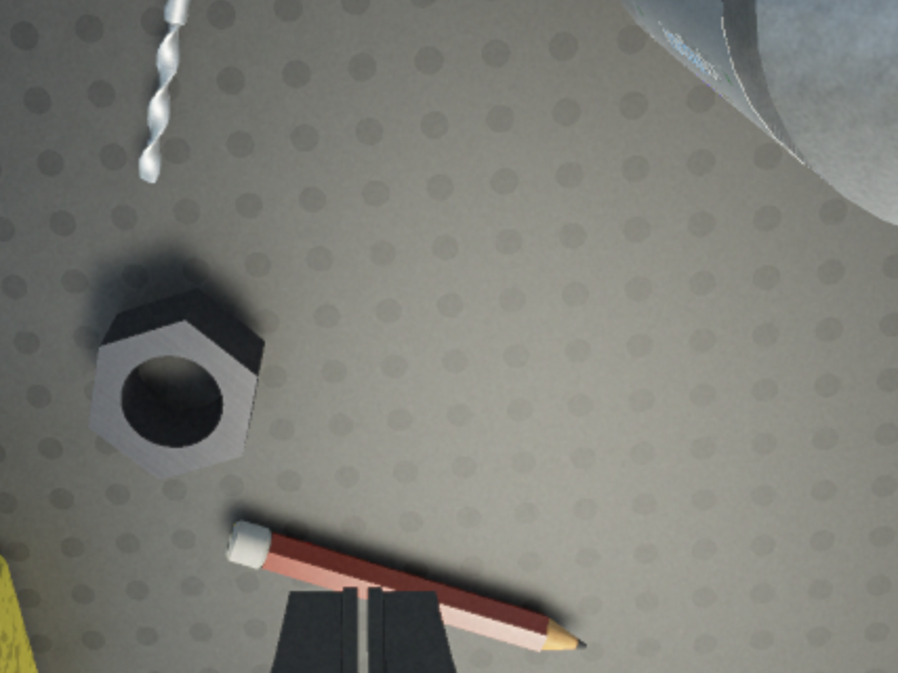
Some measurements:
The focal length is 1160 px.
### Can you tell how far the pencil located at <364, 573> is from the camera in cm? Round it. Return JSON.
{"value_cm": 26}

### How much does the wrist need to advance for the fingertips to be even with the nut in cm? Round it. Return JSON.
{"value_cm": 12}

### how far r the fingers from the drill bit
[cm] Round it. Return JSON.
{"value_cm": 14}

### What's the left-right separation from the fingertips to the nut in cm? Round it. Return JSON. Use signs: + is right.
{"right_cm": -4}

